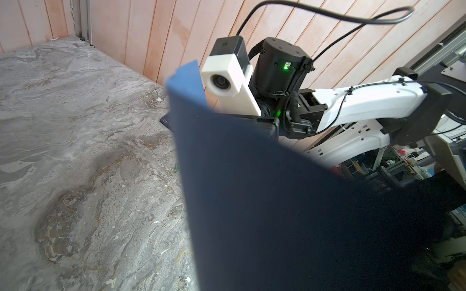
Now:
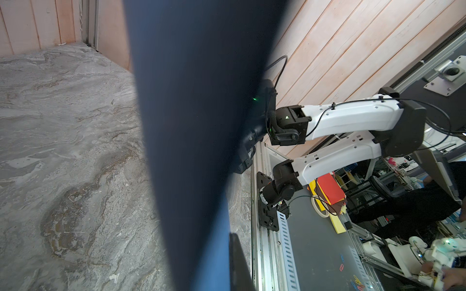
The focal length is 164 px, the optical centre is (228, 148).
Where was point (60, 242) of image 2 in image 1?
[54, 248]
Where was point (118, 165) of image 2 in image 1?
[114, 166]
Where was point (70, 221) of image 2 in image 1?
[64, 226]
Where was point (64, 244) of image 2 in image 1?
[59, 250]
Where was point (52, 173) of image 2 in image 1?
[45, 177]
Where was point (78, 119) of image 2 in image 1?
[71, 119]
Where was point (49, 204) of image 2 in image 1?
[43, 209]
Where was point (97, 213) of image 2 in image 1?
[93, 216]
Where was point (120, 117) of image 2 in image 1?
[116, 115]
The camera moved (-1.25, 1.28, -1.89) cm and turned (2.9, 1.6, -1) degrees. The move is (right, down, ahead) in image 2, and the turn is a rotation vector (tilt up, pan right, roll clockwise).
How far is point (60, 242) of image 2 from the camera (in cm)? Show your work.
Same point in image 1: (54, 248)
Lens distortion: small, but non-square pixels can throw off triangulation
Estimated depth ≈ 24.5 cm
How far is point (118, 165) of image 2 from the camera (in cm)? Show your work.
Same point in image 1: (114, 166)
Lens distortion: small
With the camera's turn undone = (114, 166) rotated by (-2.9, -1.6, 1) degrees = (106, 173)
Parallax in x = 106 - 118 = -12 px
Pixels from centre = 106 - 228 = -122 px
Depth = (focal length * move right - pixels from centre * move ahead) / parallax = (164 * (-1.25) - (-122) * (-1.89)) / (-12) = (-205 - 230.58) / (-12) = -435.58 / (-12) = 36.3 cm
